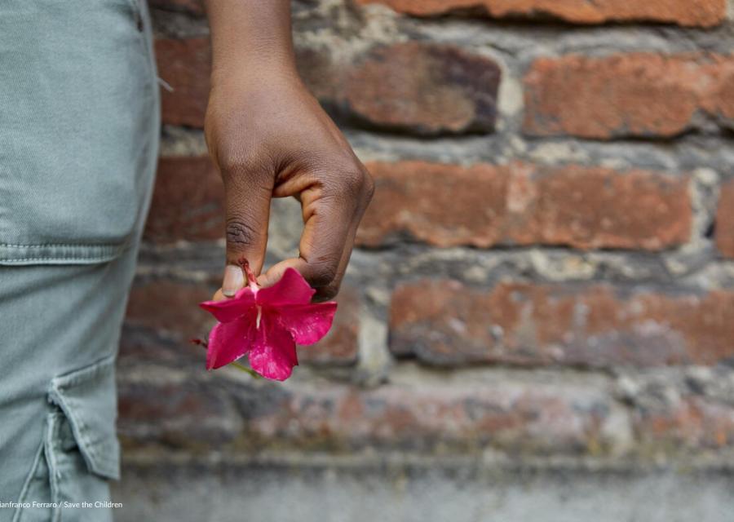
Prompt: i need the depth for the flower petal seen at (273, 350)
(Unit: cm) Roughly is fine. Number only.
Response: 55

Prompt: The pink flower seen at (267, 324) to the spot at (638, 24), how far (cm)? Roughly is fine. Number only.
Response: 43

Prompt: I want to know how far the pink flower is from the camera. (Unit: cm) Roughly is fine. Number only.
Response: 55

Prompt: How far into the scene is the spot at (638, 24), counting from the camera (cm)? Roughly is fine. Number only.
Response: 81

Prompt: I want to know how far the spot at (510, 25) is from the camera. (Unit: cm) Roughly is fine. Number only.
Response: 82

Prompt: Give me the range from the camera to the spot at (572, 13). (Unit: cm) Roughly is fine. Number only.
Response: 80

Prompt: From the spot at (630, 55), how far is the flower petal seen at (273, 350) (cm)? Roughly is fine. Number only.
Response: 42

Prompt: What's the distance from my viewpoint to the spot at (630, 55) (cm)? Roughly is fine. Number only.
Response: 81

